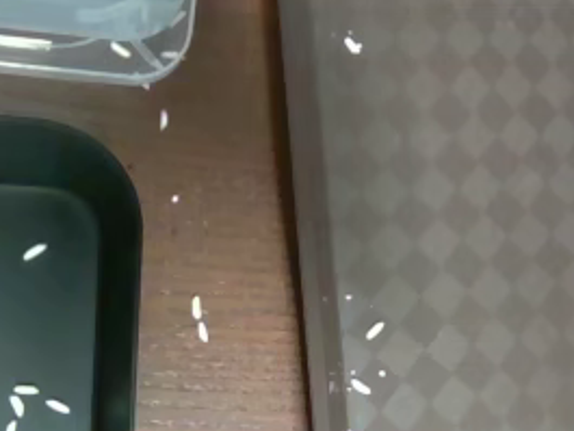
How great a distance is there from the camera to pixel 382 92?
24.0 centimetres

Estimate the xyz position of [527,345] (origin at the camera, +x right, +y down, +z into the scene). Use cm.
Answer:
(8.4, 4.6, 24.1)

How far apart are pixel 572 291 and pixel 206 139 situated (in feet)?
0.460

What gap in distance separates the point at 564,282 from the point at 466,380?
5.2cm

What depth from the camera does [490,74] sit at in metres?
0.252

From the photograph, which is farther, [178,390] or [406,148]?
[406,148]

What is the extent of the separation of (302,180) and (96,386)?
89mm

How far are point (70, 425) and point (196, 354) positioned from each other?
0.134 feet

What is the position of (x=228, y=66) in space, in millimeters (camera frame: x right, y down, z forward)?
(-18, -48, 229)

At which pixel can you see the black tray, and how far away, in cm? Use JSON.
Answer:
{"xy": [113, 291], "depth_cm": 20.4}

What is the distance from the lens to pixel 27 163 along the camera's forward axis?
0.196 meters

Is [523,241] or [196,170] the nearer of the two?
[196,170]

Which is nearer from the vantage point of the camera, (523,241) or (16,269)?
(16,269)

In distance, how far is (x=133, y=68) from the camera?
0.716 ft

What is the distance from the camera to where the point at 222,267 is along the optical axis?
22.0 centimetres

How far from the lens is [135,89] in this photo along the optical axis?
220 millimetres

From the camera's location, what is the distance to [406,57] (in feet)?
0.800

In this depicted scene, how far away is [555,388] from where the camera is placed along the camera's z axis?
24.2cm
